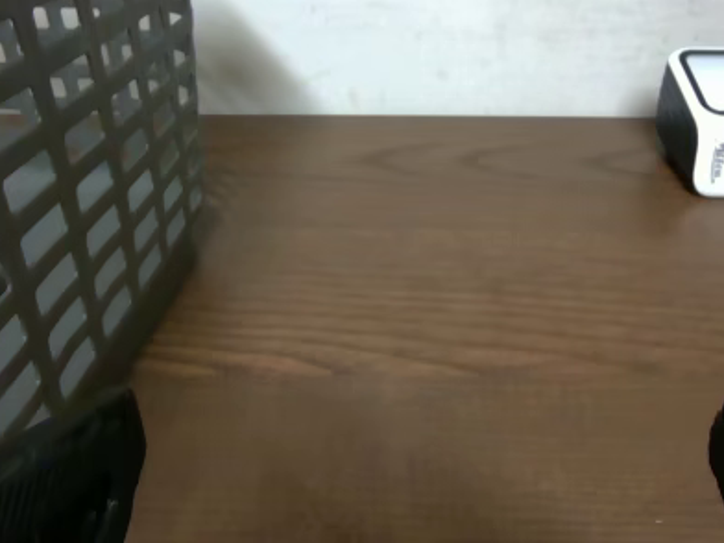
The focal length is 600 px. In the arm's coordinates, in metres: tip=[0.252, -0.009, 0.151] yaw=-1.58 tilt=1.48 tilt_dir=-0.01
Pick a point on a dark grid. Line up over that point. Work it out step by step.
Dark grid: at (130, 89)
Where the gripper would land: below the image
Error right in the image ≈ -0.136 m
Error up in the image ≈ 0.204 m
Image right, in the arm's axes = (cos(yaw), sin(yaw)) = (cos(-1.58), sin(-1.58)) = (-0.009, -1.000)
Image up, in the arm's axes = (-sin(yaw), cos(yaw)) = (1.000, -0.009)
Move = error right × image right + error up × image up = -0.136 × (-0.009, -1.000) + 0.204 × (1.000, -0.009) = (0.205, 0.134) m
Target = tip + move = (0.252, -0.009) + (0.205, 0.134) = (0.457, 0.125) m
Length of the move = √(0.205² + 0.134²) = 0.245 m
Lined up before the move (within 0.02 m)? 0.245 ≥ 0.02, so no
